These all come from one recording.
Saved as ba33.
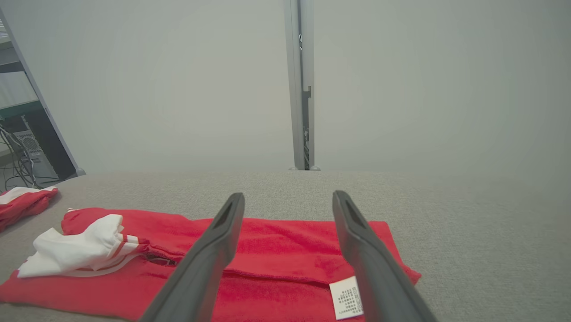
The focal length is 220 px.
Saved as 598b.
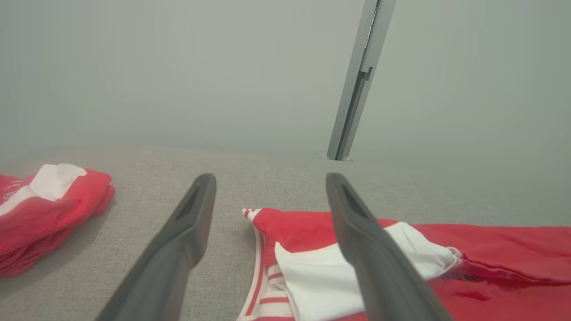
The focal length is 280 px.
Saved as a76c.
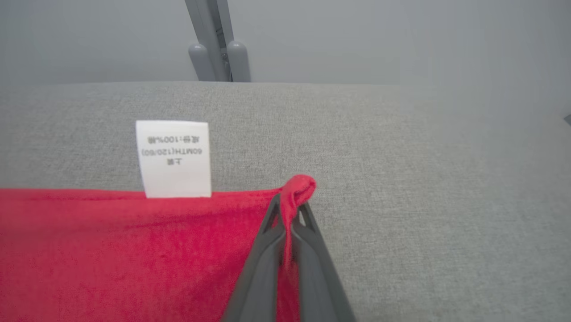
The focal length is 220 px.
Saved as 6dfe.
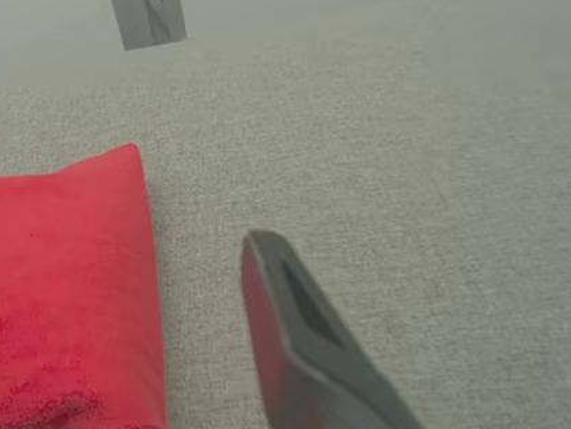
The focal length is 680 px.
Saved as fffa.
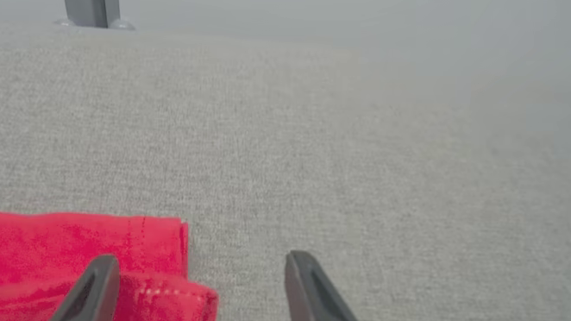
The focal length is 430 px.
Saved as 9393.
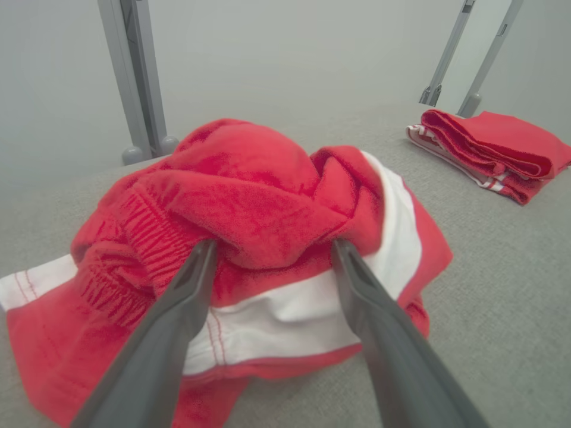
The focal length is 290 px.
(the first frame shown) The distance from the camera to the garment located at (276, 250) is 23.7 centimeters.
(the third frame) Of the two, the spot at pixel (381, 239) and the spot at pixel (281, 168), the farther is the spot at pixel (281, 168).
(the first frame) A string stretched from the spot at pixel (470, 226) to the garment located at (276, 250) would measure 24.2 centimeters.
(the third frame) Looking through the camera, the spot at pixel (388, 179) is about 15.2 centimeters away.
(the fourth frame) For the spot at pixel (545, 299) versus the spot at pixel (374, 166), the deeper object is the spot at pixel (374, 166).
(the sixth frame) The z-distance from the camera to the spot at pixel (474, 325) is 17.2 centimeters.
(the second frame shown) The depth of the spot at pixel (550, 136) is 83.8 centimeters.
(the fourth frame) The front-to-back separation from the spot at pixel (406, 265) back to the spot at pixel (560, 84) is 8.1 centimeters.
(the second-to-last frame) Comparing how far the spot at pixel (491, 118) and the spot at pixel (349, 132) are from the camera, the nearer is the spot at pixel (349, 132).
